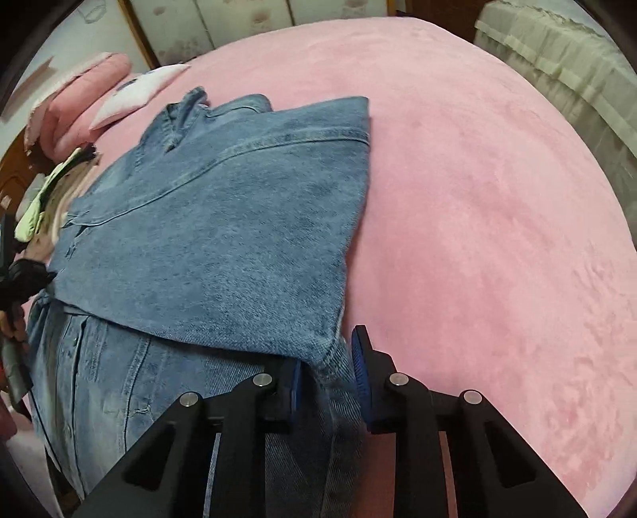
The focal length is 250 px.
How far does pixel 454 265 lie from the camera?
0.422 feet

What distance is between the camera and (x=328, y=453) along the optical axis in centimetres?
9.2

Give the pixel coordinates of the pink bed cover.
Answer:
(497, 207)

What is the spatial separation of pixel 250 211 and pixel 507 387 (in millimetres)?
184

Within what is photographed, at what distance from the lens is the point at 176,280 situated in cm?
13.8

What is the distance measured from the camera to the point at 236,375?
113 millimetres

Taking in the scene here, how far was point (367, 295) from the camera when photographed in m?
0.129

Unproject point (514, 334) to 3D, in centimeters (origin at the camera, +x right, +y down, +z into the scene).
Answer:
(10.6, 3.5, 10.5)

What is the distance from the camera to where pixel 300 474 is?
8.7 centimetres

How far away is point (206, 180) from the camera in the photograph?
0.569 feet

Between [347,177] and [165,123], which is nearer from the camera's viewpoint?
[347,177]

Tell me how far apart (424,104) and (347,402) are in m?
0.278

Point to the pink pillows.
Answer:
(80,107)

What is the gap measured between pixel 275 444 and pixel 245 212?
13.3cm

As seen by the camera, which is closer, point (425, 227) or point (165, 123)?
point (425, 227)

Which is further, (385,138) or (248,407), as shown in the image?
(385,138)

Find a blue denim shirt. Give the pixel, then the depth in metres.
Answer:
(223,223), 0.148 metres

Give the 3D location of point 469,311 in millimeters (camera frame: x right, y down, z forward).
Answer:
(79, 22, 116)

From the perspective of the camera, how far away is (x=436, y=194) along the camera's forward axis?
0.151 m

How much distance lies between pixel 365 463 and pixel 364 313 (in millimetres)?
79
